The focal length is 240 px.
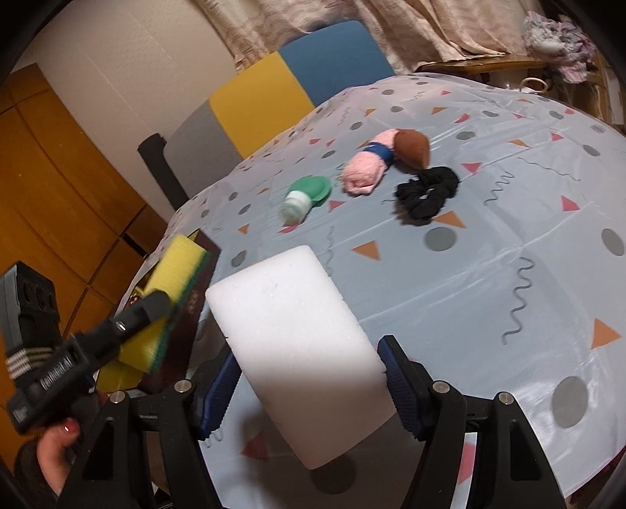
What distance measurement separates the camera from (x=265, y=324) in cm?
9.9

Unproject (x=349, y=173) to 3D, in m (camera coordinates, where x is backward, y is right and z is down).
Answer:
(-0.282, 0.049, -0.126)

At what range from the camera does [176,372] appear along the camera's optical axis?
0.23m

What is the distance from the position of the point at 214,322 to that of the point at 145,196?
161.0 centimetres

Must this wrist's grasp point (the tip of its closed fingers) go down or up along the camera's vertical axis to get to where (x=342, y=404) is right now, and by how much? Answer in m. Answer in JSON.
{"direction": "down", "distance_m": 0.019}

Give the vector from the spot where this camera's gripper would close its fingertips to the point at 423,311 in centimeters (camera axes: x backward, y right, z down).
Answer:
(-2.6, 7.9, -1.0)

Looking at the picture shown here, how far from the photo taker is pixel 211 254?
0.37 m

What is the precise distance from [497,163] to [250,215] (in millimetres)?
399

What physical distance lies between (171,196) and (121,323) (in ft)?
4.38

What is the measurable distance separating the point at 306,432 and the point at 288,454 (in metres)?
0.08

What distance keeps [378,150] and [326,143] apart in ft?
0.78

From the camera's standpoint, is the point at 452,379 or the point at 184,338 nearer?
the point at 452,379

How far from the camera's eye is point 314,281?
11.4cm

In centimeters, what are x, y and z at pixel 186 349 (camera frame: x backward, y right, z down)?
(-25.4, -15.1, 9.2)

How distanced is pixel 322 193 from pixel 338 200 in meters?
0.03

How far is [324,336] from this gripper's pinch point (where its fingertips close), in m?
0.03

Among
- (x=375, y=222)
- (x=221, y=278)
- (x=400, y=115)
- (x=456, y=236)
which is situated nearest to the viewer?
(x=456, y=236)

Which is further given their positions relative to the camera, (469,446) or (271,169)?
(271,169)

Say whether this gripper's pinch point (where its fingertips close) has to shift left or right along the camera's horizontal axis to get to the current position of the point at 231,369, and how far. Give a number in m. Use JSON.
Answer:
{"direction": "left", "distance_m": 0.034}

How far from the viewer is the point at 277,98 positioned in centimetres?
78.2

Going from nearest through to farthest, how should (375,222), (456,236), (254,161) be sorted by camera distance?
1. (456,236)
2. (375,222)
3. (254,161)

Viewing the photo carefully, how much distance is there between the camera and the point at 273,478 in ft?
0.40

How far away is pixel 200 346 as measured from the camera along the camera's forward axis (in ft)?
0.84

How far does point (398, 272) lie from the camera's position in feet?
0.62

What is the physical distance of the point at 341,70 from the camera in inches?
27.22

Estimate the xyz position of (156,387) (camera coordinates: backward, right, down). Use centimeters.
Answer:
(-19.4, -16.1, 11.9)

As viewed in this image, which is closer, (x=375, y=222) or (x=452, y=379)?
(x=452, y=379)
